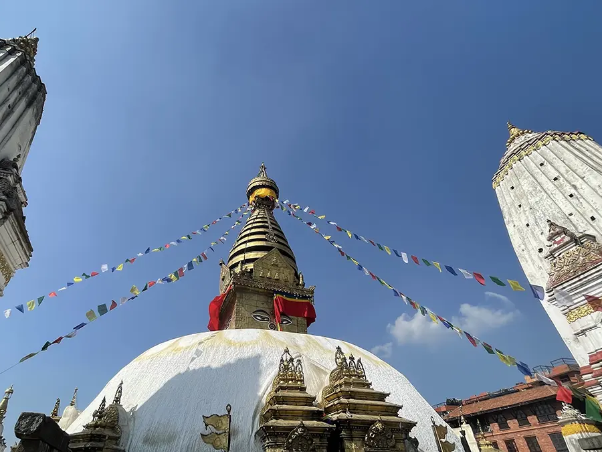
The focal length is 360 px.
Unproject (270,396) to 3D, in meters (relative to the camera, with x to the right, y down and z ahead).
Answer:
(-0.84, 4.39, 9.24)

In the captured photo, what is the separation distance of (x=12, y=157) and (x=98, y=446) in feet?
35.9

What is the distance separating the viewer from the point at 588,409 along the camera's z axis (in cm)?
1233

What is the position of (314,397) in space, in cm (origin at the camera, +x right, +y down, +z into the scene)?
(27, 433, 915)

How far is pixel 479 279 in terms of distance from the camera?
12.8 metres

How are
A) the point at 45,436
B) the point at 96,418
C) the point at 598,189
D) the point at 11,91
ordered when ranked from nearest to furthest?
the point at 45,436, the point at 96,418, the point at 11,91, the point at 598,189

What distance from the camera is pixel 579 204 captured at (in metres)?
21.7

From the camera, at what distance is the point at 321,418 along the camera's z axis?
8.97m

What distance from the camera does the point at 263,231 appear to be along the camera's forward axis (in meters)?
26.6

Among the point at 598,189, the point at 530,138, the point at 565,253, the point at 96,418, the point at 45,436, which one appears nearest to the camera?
the point at 45,436

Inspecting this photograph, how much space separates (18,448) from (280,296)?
1546 centimetres

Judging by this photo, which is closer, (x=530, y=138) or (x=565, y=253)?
(x=565, y=253)

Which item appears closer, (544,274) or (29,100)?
(29,100)

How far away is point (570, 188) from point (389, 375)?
58.3 ft

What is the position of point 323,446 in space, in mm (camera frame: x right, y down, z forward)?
(466, 5113, 8438)

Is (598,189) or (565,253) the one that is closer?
(565,253)

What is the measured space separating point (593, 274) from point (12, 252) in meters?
20.9

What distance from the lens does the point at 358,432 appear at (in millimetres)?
8672

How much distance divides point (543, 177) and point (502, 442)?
19.9m

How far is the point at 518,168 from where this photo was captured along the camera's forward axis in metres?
27.8

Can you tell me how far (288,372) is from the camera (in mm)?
9546

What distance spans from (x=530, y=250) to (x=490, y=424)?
1521cm

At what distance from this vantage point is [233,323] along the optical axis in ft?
66.6
